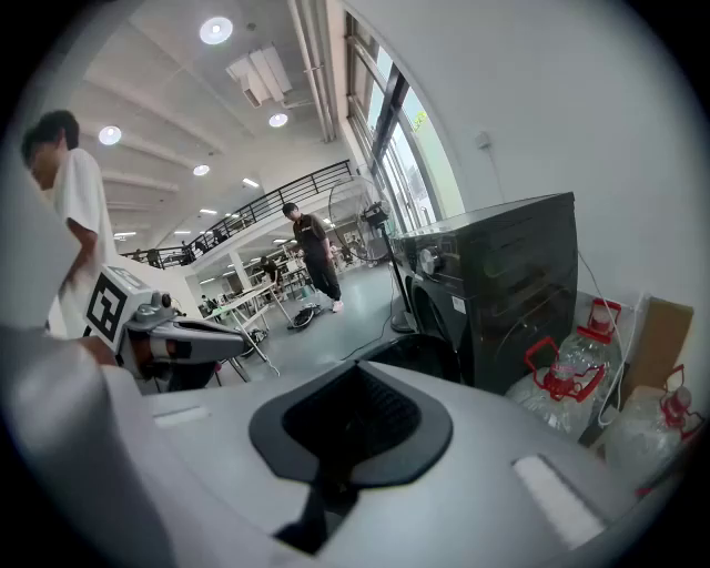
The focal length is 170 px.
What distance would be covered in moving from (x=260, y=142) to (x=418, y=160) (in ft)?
15.719

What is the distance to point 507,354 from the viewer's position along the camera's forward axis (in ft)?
1.049

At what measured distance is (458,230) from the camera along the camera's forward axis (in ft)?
0.873

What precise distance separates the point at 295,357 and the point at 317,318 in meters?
0.852

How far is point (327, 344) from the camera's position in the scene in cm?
170.4

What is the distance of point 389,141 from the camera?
240.8 centimetres

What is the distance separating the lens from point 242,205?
14.104 ft

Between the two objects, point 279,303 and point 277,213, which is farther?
point 277,213

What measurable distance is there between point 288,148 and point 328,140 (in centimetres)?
117.2

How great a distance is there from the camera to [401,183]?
271.1 centimetres

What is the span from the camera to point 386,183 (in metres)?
3.386

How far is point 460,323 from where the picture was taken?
1.100ft

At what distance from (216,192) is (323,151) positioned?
3.514 m

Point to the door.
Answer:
(419, 353)

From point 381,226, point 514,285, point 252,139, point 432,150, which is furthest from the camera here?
point 252,139

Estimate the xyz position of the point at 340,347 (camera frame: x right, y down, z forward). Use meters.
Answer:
(-0.181, 0.673, 1.574)

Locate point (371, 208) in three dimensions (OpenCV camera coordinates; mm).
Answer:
(102, -575, 1281)

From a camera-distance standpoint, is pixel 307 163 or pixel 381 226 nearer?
pixel 381 226
